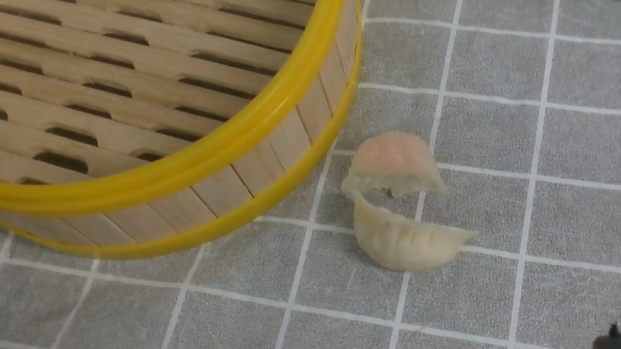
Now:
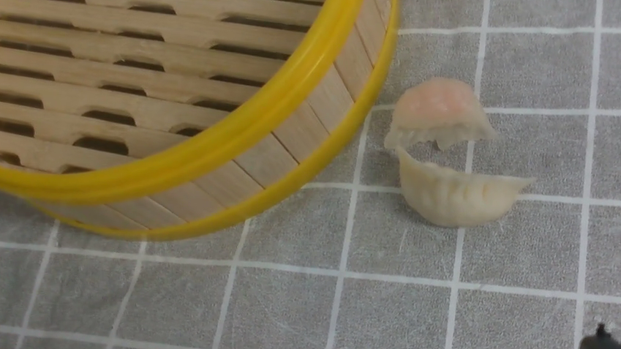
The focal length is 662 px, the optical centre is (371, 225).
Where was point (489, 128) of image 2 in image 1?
[440, 182]
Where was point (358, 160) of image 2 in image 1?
[315, 200]
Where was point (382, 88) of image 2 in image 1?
[341, 135]
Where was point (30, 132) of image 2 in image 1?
out of view
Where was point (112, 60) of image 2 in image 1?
[81, 81]
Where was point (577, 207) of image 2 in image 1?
[514, 262]
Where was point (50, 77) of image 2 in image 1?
[18, 91]
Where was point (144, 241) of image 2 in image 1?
[97, 258]
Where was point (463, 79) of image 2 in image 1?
[419, 135]
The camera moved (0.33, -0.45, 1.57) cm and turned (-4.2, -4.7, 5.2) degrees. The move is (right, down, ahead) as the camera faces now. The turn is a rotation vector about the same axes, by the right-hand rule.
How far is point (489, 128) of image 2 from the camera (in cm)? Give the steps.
In image 1: (440, 182)
Lens distortion: small
Without the rotation = (440, 182) rotated by (4.2, 4.7, -5.2) degrees = (490, 123)
Parallax in y = 123 - 128 = -5 px, too small to triangulate
Depth ~ 28.6 cm
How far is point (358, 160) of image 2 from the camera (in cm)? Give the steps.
In image 1: (315, 200)
Lens distortion: small
Without the rotation = (315, 200) rotated by (4.2, 4.7, -5.2) degrees = (365, 154)
Parallax in x = 365 - 358 = 7 px, too small to triangulate
Depth ~ 30.0 cm
